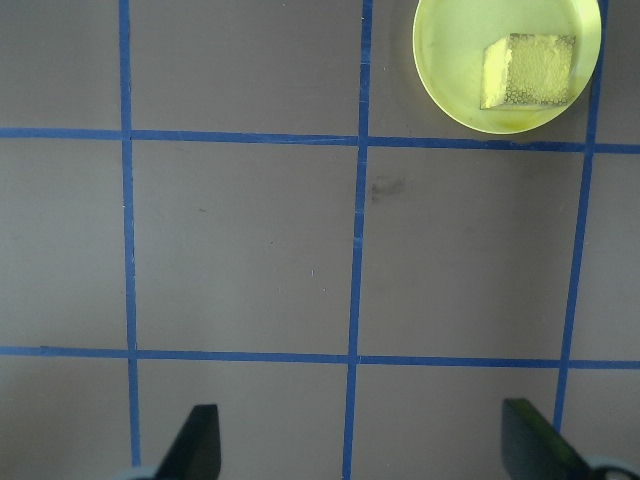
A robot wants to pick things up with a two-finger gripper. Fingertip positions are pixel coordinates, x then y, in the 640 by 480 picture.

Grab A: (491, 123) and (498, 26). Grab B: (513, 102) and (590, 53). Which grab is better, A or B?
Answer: A

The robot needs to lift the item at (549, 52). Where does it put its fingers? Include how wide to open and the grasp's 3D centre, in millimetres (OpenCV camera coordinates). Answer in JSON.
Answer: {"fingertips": [[490, 115], [532, 33]], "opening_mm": 83, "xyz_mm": [177, -156, 438]}

